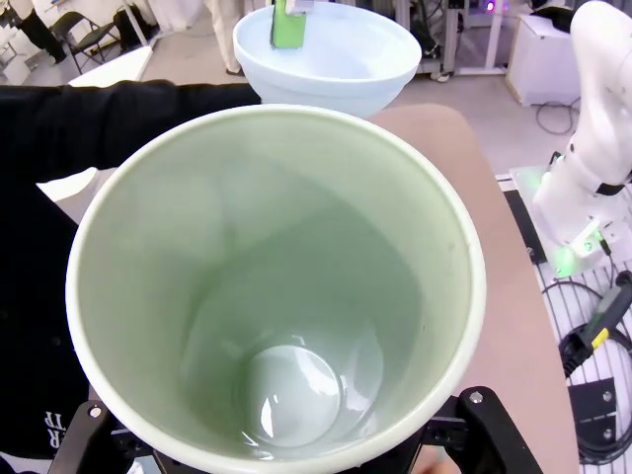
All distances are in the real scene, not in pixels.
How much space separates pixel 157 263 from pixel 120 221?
0.061 feet

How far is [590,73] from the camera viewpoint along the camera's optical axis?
0.331 metres

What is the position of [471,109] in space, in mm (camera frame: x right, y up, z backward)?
(896, 746, -1741)

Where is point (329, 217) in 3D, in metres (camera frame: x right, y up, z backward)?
(0.007, 0.009, -0.120)

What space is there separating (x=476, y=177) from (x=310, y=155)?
436 millimetres

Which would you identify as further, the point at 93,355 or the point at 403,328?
the point at 403,328

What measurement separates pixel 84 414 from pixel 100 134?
38.2 centimetres

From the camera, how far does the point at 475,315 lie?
72 mm

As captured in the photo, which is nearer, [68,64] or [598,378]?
[598,378]

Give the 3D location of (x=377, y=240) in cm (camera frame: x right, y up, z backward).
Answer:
(2.3, 0.1, -11.7)

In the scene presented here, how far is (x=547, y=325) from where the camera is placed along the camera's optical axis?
1.149 feet

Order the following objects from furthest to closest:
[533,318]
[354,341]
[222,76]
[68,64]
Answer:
[68,64] → [222,76] → [533,318] → [354,341]

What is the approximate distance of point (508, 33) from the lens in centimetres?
204.0

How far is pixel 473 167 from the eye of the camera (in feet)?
1.563

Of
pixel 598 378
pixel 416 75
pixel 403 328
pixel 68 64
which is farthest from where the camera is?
pixel 68 64

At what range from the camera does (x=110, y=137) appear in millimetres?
370

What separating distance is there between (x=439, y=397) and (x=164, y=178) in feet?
0.299

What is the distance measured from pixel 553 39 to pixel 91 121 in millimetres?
1975

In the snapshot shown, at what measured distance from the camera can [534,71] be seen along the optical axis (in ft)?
4.891

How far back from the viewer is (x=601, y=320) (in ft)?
1.373

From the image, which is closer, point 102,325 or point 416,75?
point 102,325

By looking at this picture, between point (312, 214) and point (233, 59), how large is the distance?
2.458 m

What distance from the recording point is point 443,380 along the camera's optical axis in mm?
64
